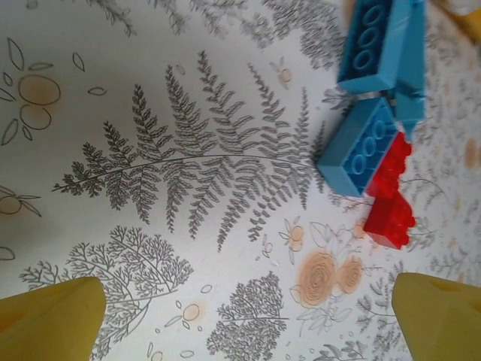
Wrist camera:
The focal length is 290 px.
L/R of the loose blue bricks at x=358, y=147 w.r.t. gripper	right
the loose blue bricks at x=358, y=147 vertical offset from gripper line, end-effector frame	up 8 mm
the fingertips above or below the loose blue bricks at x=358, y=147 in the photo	below
